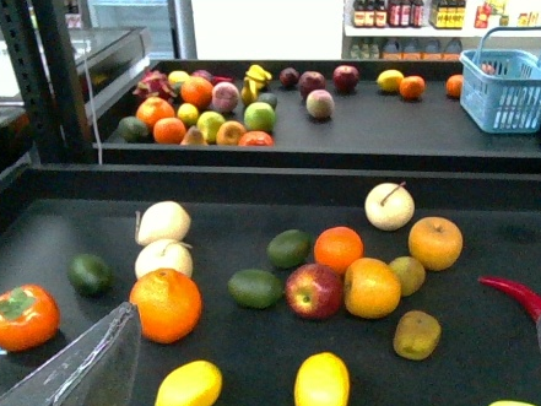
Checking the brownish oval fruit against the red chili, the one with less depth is the brownish oval fruit.
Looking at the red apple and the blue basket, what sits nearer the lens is the red apple.
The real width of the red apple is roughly 80 millimetres.
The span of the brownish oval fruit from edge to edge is 55 millimetres.
